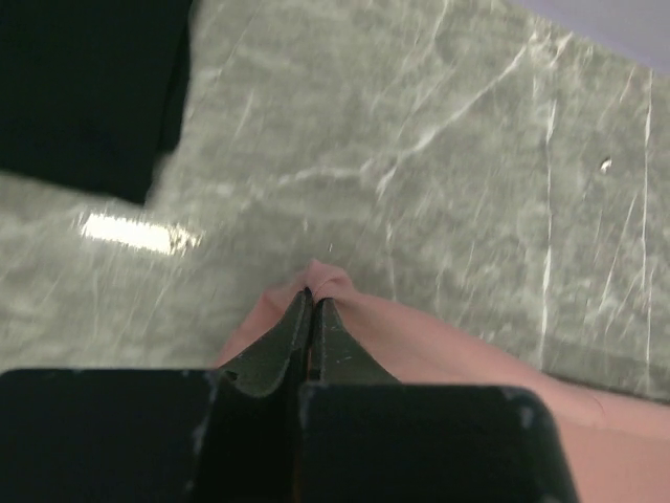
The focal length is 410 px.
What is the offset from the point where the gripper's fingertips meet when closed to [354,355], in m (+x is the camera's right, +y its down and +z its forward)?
(0.010, 0.004, -0.060)

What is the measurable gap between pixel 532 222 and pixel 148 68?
26.6cm

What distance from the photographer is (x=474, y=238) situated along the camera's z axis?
0.284 meters

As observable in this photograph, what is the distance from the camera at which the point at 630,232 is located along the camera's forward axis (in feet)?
1.070

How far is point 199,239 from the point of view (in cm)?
23.1

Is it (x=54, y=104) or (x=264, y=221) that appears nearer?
(x=54, y=104)

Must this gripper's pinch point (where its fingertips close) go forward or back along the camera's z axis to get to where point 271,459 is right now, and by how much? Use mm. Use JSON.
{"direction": "back", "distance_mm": 91}

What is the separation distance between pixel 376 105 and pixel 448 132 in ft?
0.179

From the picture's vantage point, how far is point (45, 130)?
191mm

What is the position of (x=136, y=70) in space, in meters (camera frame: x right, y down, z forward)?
(-0.098, -0.091, 0.202)

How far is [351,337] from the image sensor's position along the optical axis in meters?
0.101

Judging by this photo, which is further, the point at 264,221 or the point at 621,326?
the point at 621,326

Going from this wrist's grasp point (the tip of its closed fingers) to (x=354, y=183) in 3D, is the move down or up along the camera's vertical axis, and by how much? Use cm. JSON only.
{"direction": "up", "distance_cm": 6.2}

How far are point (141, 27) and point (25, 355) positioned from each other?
0.176m

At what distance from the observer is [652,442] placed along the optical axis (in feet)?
1.081

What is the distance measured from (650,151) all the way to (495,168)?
154mm

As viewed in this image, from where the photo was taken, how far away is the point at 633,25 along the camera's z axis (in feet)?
0.976

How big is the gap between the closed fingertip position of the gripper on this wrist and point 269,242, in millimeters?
102

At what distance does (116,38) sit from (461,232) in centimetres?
22.9

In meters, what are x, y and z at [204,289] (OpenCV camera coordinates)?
(-0.073, 0.020, 0.232)

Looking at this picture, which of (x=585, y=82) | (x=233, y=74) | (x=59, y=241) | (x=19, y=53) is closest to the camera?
(x=19, y=53)

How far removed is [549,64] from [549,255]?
0.142 m

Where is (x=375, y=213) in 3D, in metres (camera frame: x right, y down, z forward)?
(0.027, -0.026, 0.262)

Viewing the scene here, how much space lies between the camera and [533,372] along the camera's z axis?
29.5cm

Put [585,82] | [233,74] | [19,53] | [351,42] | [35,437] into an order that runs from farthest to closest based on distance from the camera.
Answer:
[585,82], [351,42], [233,74], [19,53], [35,437]

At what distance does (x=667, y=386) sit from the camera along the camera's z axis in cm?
33.8

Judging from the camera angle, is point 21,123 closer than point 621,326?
Yes
